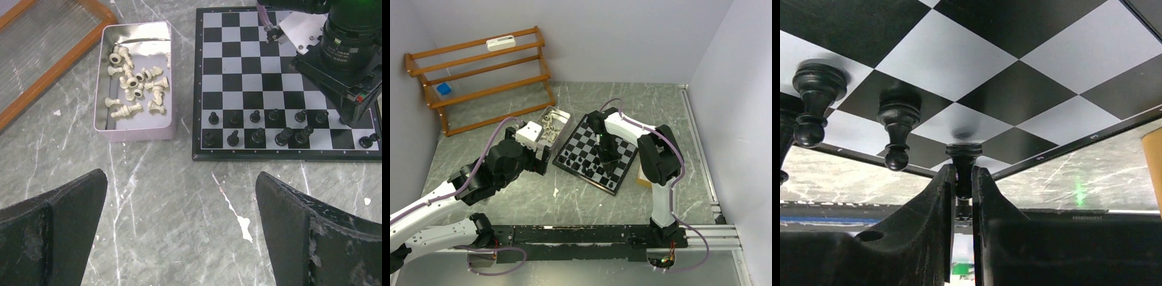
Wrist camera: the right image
Q: How far ahead, along the approach direction, is the black pawn located at (963, 152) from the gripper fingers? Roughly is fine.
A: 13 millimeters.
Q: Give the lateral move that would center the gripper on the black pawn located at (963, 152). Roughly is fine.
A: Left: 2 millimeters.
